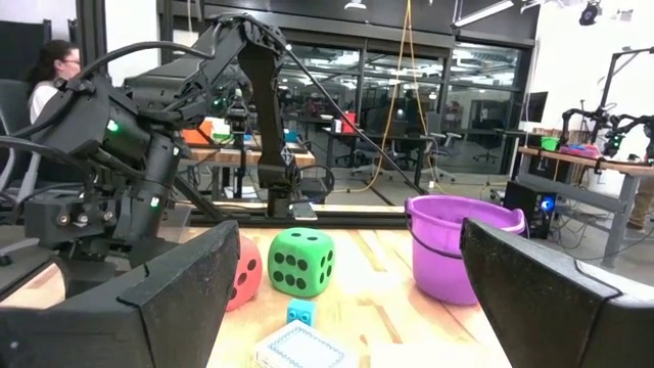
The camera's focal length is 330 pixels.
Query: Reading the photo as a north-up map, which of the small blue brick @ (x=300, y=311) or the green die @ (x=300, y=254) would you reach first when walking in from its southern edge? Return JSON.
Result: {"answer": "the small blue brick"}
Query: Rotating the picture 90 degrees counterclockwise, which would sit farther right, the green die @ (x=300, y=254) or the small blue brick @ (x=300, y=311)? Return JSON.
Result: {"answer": "the small blue brick"}
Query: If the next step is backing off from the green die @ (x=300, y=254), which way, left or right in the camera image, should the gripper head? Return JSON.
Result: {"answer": "right"}
